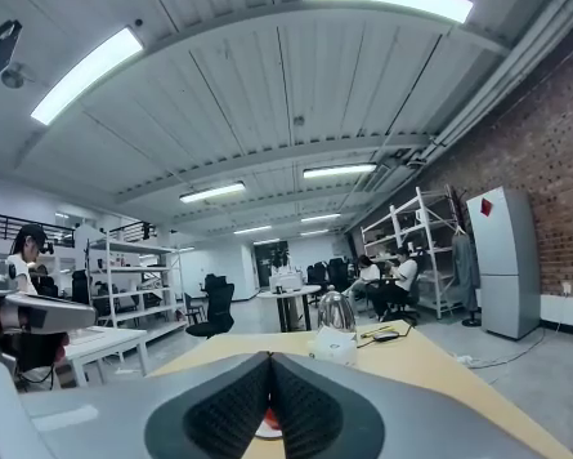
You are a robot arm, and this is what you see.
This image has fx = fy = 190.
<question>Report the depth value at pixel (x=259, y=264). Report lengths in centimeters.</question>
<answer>Approximately 536.0 centimeters.</answer>
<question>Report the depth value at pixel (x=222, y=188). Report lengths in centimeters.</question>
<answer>Approximately 299.6 centimeters.</answer>
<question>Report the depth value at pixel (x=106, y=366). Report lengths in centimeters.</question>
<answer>Approximately 157.4 centimeters.</answer>
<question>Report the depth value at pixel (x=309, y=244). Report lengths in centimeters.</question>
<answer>Approximately 557.6 centimeters.</answer>
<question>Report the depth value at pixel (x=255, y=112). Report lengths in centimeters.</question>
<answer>Approximately 210.5 centimeters.</answer>
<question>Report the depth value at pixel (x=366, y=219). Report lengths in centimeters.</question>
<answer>Approximately 524.5 centimeters.</answer>
